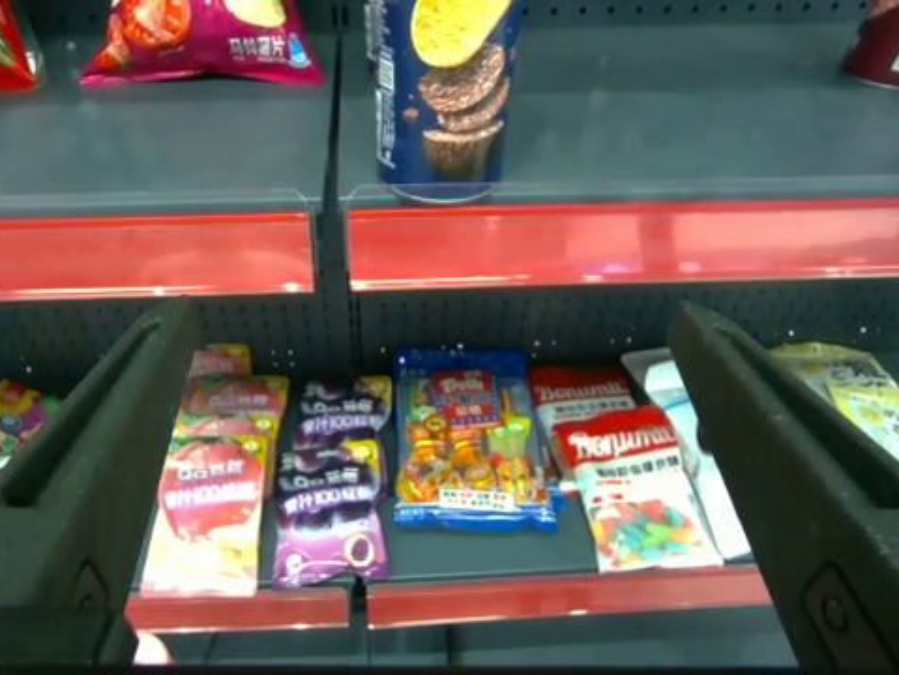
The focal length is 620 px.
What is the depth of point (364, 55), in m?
0.477
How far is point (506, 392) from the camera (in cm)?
71.4
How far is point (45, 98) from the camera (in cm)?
41.8
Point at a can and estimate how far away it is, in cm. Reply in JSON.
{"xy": [448, 47], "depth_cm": 25.5}
